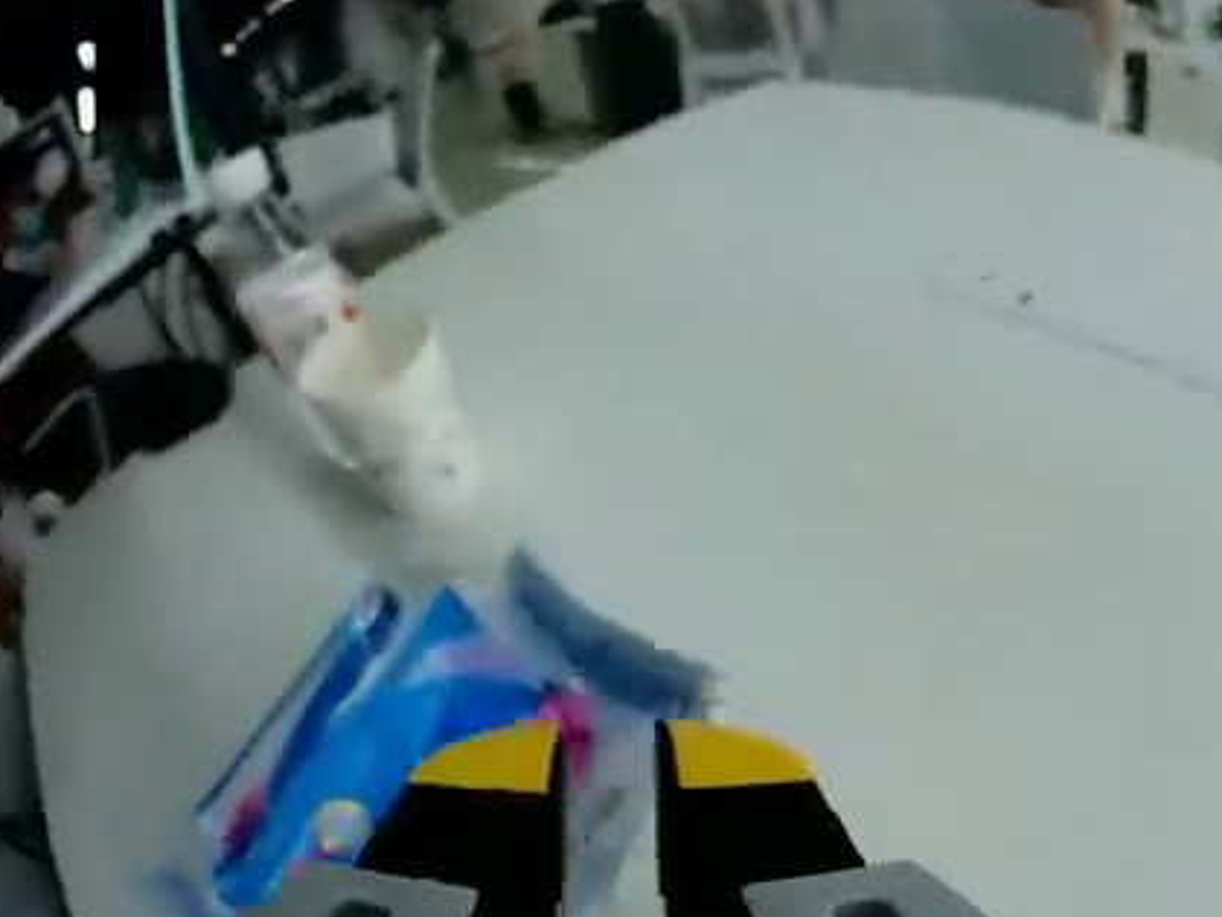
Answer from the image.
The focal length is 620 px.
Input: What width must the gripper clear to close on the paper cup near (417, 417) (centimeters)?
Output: 5.3 cm
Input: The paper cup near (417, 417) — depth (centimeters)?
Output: 24.7 cm
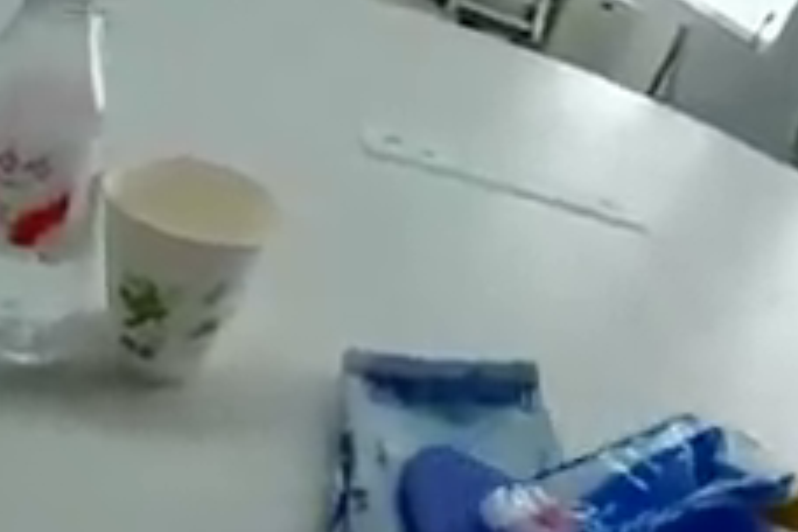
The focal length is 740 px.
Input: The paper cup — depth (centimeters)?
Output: 26.2 cm
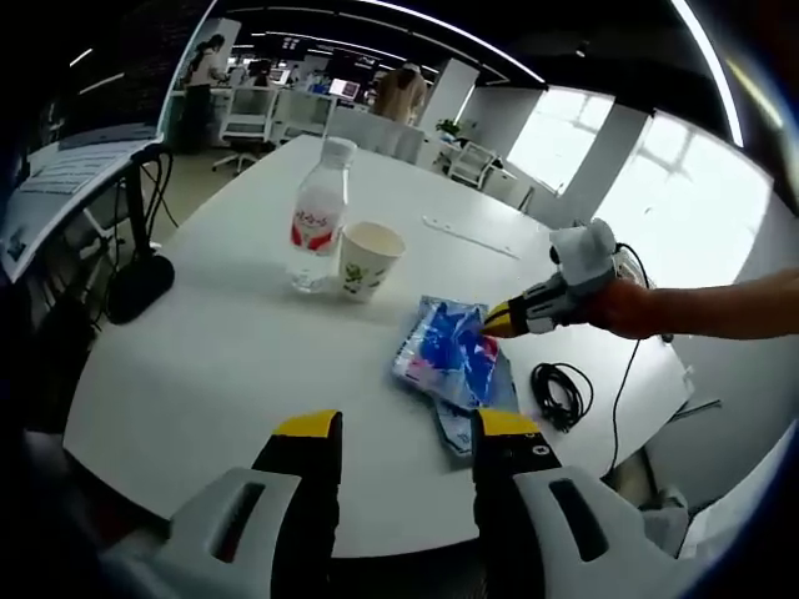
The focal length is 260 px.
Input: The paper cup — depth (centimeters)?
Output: 30.9 cm
